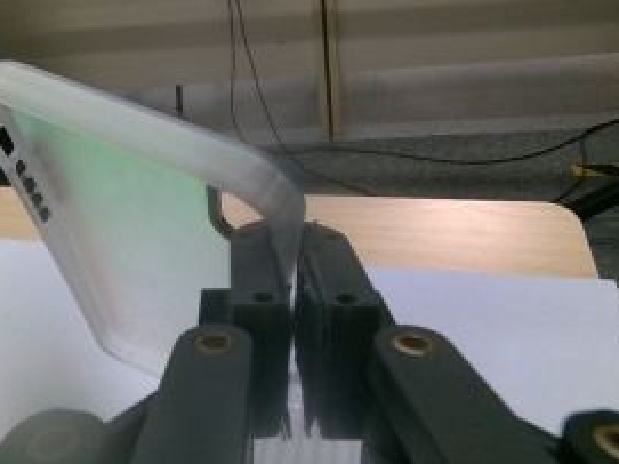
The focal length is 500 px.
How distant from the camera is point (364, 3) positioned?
1328mm

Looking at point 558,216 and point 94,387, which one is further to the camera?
point 558,216

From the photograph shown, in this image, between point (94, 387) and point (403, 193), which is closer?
point (94, 387)

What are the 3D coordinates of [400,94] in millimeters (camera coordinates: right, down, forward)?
(318, -491, 1842)

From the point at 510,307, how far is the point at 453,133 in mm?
1411

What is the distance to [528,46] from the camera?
1400 millimetres

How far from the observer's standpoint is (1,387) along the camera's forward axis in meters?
0.325

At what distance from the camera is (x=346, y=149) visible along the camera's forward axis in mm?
1661

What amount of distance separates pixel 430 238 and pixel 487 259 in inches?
1.81

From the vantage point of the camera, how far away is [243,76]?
147.0cm

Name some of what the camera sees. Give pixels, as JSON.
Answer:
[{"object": "case", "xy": [133, 234]}]

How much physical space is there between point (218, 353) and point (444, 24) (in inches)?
57.34

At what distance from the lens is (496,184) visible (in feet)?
4.923

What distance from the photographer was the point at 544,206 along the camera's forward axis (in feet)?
1.465

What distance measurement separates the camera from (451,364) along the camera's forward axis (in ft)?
0.225

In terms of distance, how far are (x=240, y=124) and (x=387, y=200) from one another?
1.432 m

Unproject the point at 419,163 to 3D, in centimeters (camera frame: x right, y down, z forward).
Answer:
(32.8, -21.0, 158.4)

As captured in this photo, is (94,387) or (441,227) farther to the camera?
(441,227)
